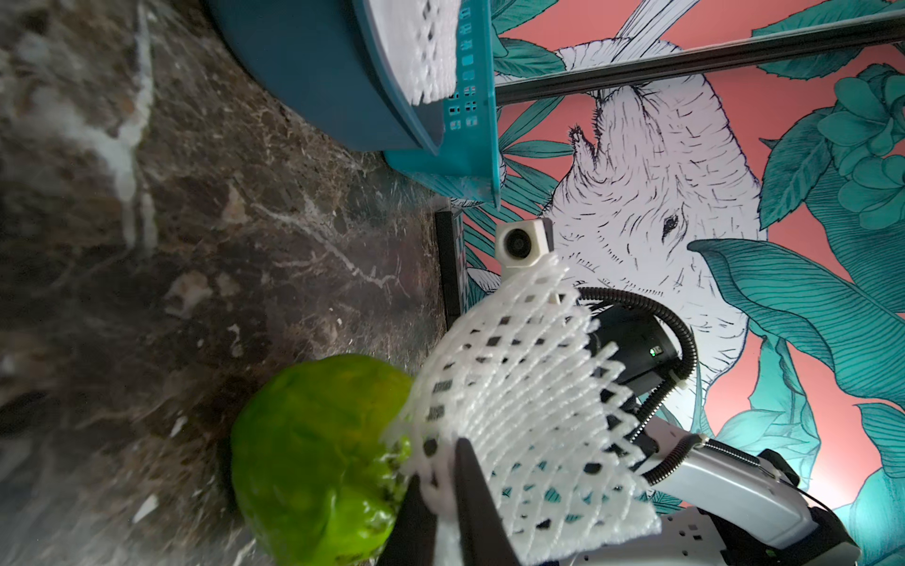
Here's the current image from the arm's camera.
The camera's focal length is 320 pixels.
Swinging the camera right or left: which one points it more at the dark grey plastic tub located at x=316, y=57? -> left
Suppose another picture is butted against this photo's right edge. Is the dark grey plastic tub located at x=316, y=57 nearer that shared border than the opposite edge? -> no
